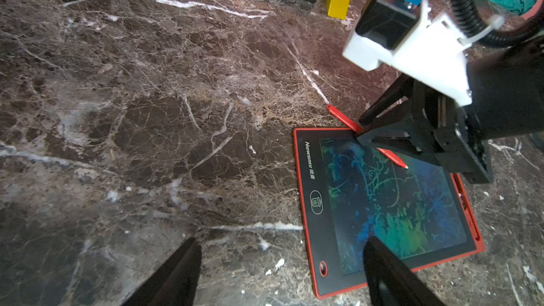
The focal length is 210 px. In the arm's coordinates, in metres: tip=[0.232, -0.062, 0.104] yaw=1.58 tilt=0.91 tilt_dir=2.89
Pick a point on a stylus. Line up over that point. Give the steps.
Stylus: at (334, 111)
Going straight down, the gripper lands at: (246, 237)
Offset right in the picture ≈ 0.091 m
Offset up in the picture ≈ 0.121 m
Picture right, in the arm's axes = (cos(yaw), sin(yaw)) = (cos(1.58), sin(1.58)) = (-0.009, 1.000)
Picture up, in the arm's axes = (-sin(yaw), cos(yaw)) = (-1.000, -0.009)
Move = offset right × picture right + offset up × picture up = 0.091 × (-0.009, 1.000) + 0.121 × (-1.000, -0.009) = (-0.122, 0.090) m
Target = tip + move = (0.232, -0.062) + (-0.122, 0.090) = (0.110, 0.028) m
Distance to move = √((-0.122)² + 0.090²) = 0.152 m
Lined up to begin with (within 0.02 m)? 0.152 ≥ 0.02, so no
